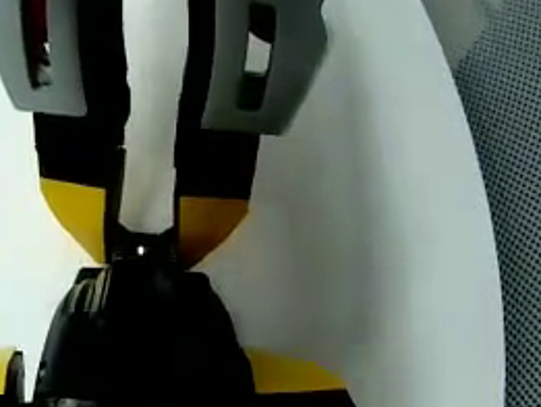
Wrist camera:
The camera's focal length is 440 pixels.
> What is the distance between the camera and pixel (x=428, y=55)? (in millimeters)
241 mm
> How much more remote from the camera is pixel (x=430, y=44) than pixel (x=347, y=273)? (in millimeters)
62 mm
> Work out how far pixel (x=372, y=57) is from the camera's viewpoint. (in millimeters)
227 mm
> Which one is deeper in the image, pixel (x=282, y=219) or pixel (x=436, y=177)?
pixel (x=436, y=177)
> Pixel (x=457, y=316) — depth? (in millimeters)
192 mm
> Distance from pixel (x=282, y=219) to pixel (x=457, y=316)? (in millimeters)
98 mm
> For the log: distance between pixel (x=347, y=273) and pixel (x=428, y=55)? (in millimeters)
142 mm
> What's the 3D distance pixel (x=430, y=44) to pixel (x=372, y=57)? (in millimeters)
50 mm
